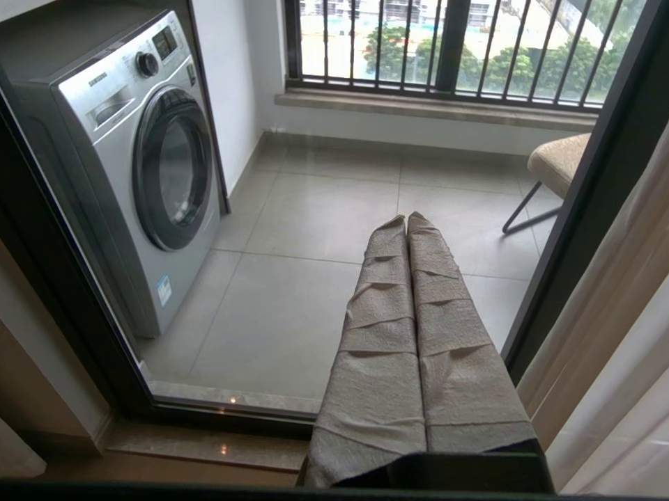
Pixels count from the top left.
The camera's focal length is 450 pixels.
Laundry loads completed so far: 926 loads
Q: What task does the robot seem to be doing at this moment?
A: No clear task is visible; the gripper is just pointing toward a tiled area with a front-loading washing machine, holding nothing.
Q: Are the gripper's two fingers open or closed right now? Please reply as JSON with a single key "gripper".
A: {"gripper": "closed"}
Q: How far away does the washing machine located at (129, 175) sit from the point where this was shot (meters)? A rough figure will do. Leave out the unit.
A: 1.1
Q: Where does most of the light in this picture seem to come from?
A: Most of it looks like daylight coming through the barred window at the back.
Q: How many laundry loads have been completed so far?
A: 926 loads
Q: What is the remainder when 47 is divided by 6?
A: The remainder is 5
